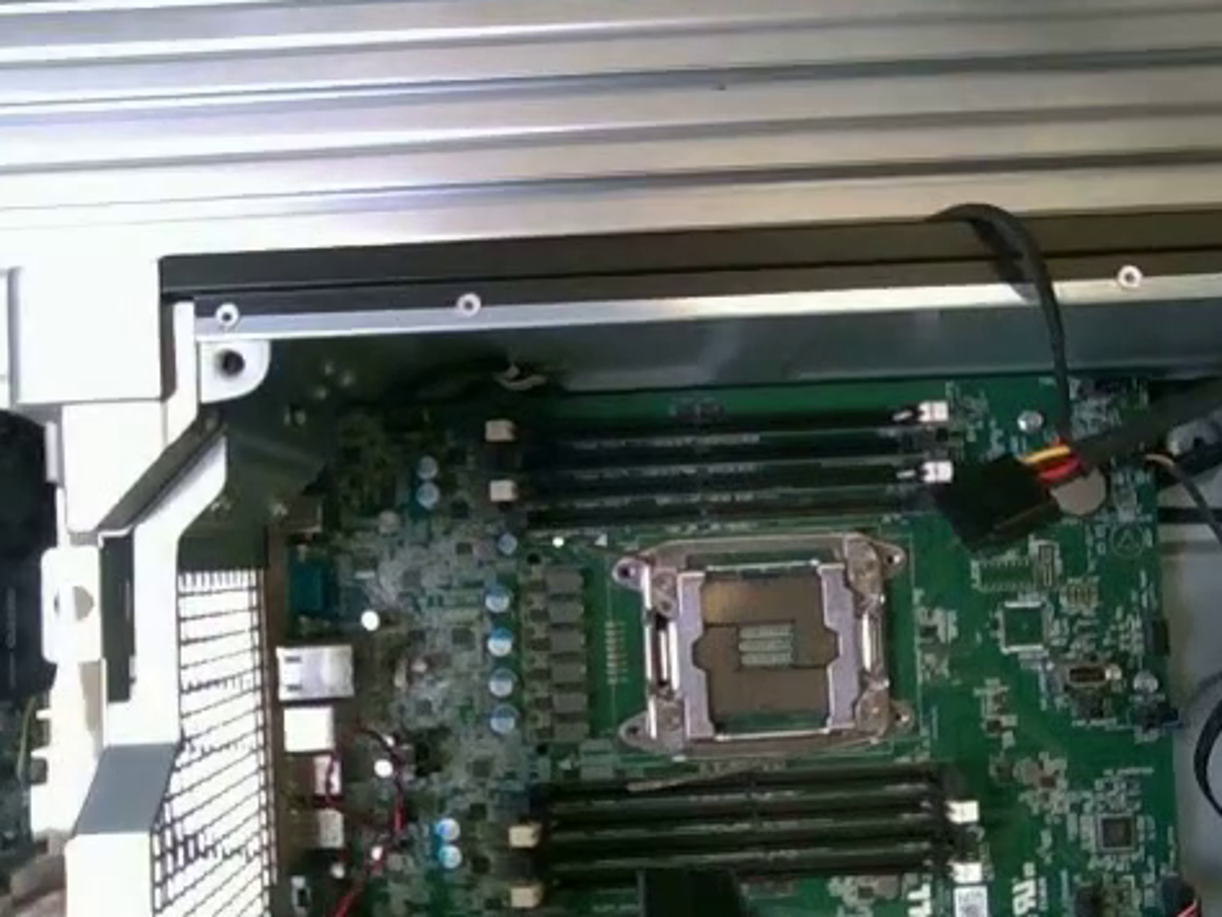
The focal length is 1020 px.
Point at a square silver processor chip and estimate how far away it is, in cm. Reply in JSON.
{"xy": [760, 621], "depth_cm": 35.6}
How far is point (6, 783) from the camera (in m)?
0.330
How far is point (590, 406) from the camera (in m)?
0.360
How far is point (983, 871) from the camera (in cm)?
35.4
